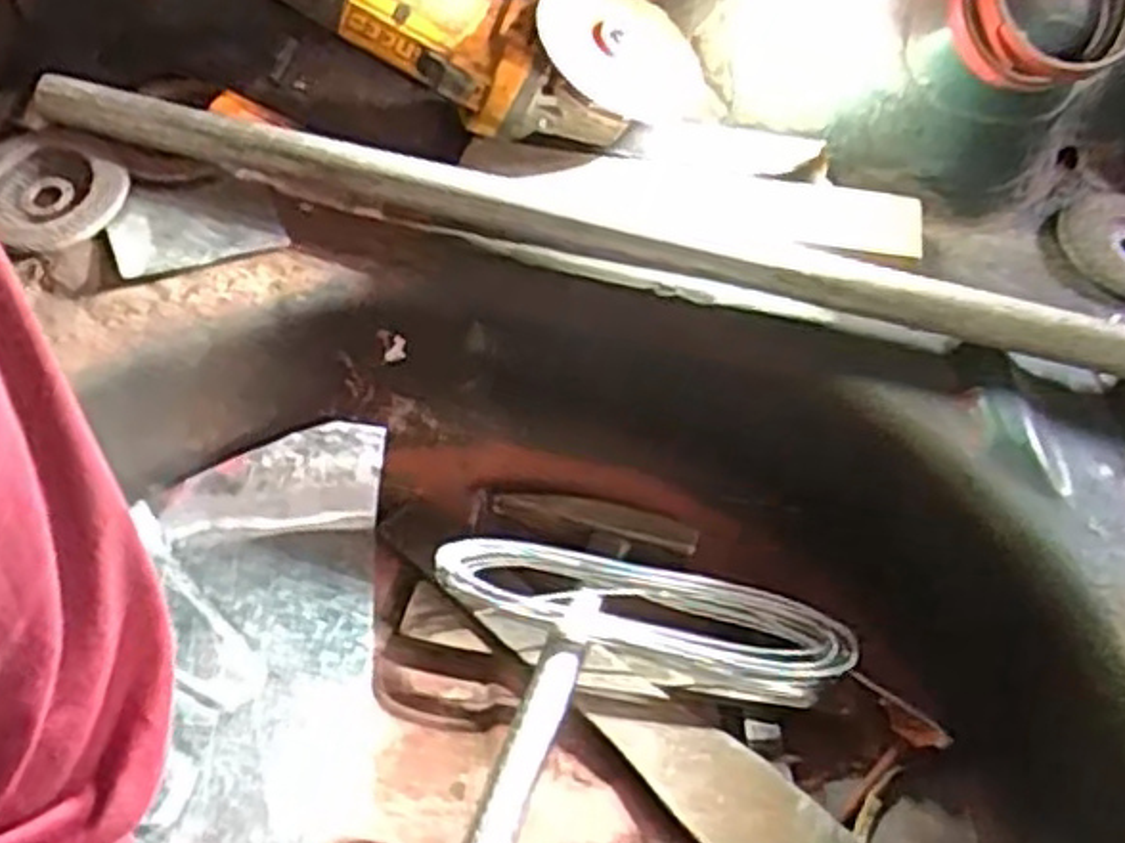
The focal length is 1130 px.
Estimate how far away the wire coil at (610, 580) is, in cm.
60.7
